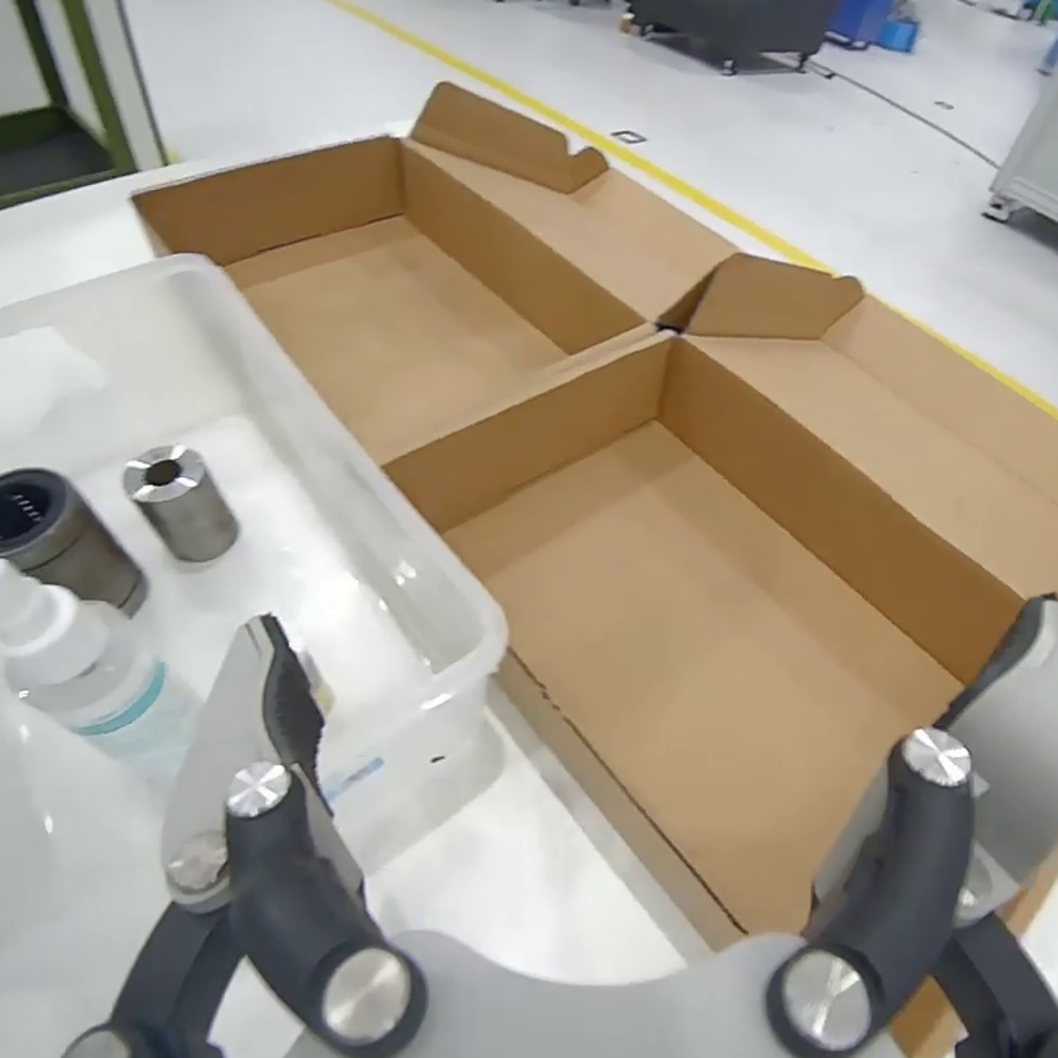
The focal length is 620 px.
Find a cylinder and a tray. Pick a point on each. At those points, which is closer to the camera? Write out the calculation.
Cylinder: pixel (180, 509), depth ≈ 30.0 cm
Tray: pixel (337, 421), depth ≈ 26.6 cm
Compare the depths: 26.6 < 30.0
Closer: tray
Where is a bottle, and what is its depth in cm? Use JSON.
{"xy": [72, 658], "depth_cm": 19.1}
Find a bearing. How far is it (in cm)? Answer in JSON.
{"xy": [44, 543], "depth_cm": 25.2}
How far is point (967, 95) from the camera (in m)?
3.692
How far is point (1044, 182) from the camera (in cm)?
231.8
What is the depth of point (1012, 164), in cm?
235.4
